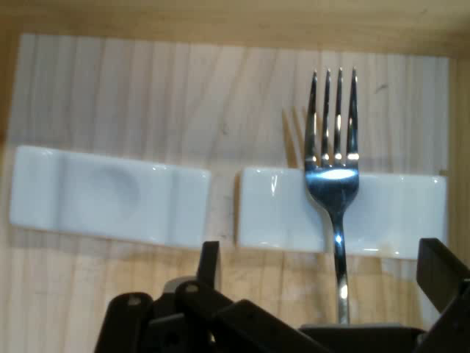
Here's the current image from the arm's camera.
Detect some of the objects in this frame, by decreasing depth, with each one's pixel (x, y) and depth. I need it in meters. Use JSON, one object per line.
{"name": "white ceramic cutlery rest", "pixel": [53, 190], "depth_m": 0.233}
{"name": "white ceramic cutlery rest", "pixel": [388, 215], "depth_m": 0.226}
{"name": "silver metal fork", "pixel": [334, 184], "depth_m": 0.219}

